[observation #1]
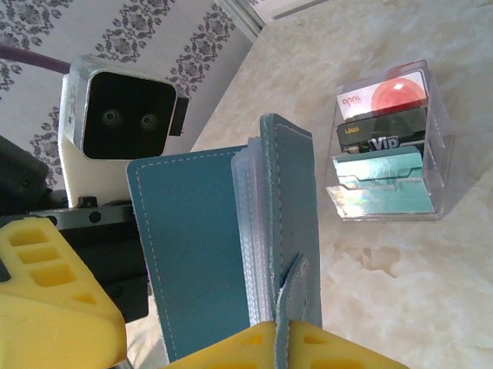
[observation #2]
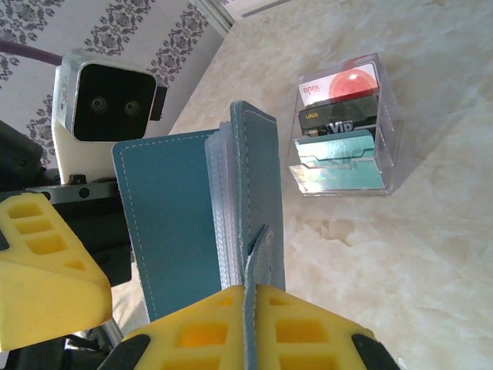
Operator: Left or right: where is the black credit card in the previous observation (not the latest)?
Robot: right
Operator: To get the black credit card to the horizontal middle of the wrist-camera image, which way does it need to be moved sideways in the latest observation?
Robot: left
